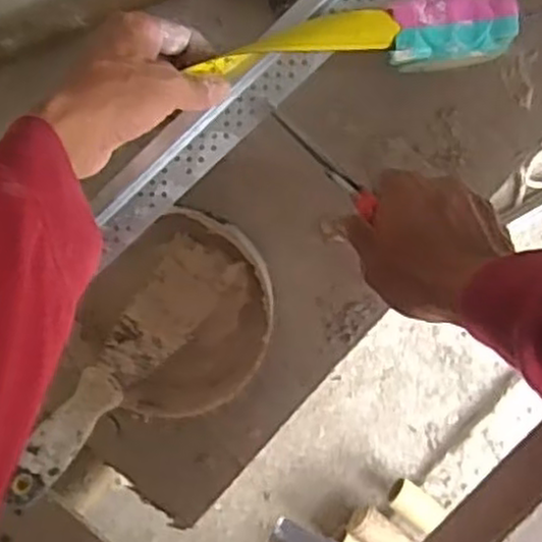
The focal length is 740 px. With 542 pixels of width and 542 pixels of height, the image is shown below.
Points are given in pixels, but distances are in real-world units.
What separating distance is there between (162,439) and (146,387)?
0.053 m

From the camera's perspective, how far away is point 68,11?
1.607ft

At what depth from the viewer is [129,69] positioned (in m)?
0.373

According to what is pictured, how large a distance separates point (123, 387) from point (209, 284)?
9.4cm

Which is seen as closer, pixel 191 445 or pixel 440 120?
pixel 440 120

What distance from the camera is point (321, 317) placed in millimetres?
543

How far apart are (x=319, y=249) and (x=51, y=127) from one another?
0.240 m

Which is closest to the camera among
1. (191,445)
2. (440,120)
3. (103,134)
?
(103,134)

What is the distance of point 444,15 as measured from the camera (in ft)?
1.386

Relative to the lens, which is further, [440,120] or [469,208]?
[440,120]

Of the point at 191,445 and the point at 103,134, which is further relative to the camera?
the point at 191,445

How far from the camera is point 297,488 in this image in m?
2.064

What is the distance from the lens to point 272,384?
553mm

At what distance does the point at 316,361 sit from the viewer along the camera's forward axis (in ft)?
1.801

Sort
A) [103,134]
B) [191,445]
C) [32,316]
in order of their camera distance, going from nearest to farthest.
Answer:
[32,316] → [103,134] → [191,445]

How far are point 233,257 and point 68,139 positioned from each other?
18.0 cm

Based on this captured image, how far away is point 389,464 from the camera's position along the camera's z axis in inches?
77.94

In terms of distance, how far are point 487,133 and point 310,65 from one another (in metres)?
0.141

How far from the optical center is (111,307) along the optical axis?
55.0 centimetres

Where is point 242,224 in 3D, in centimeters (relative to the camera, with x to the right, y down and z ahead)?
(-2.1, -3.5, 54.7)

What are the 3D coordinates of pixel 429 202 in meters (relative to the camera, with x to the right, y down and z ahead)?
(0.085, -0.038, 0.407)

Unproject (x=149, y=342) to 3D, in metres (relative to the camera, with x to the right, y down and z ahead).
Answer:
(-0.086, 0.049, 0.520)

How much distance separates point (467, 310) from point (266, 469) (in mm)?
1791
